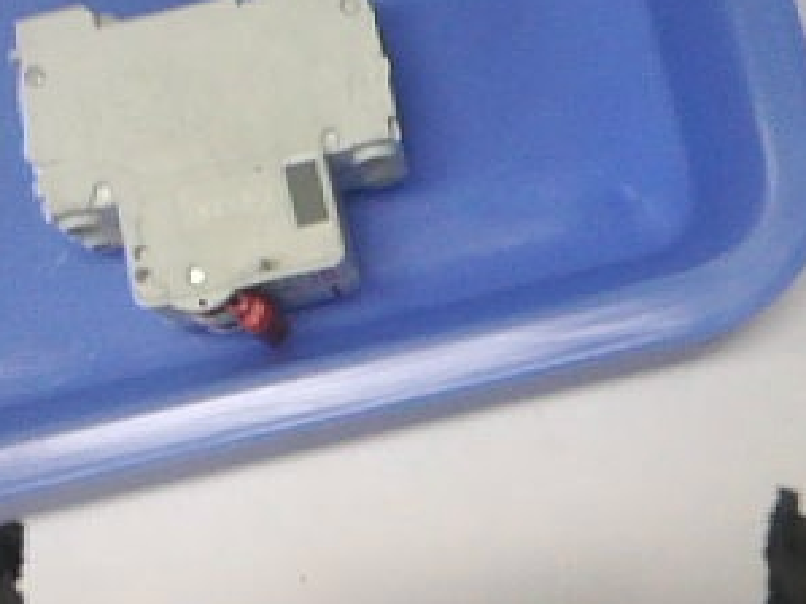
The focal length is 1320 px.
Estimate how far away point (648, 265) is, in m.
0.285
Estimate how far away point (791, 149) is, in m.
0.270
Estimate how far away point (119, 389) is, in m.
0.291
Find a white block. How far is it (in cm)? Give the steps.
Location: (208, 133)
Opposite edges: (42, 205), (396, 120)
Size in the image = sqrt((396 - 42)**2 + (205 - 120)**2) = 364 px
Real size ~ 7.5 cm
Depth = focal length * real size / size in the image = 1320 * 7.5 / 364 = 27.2 cm
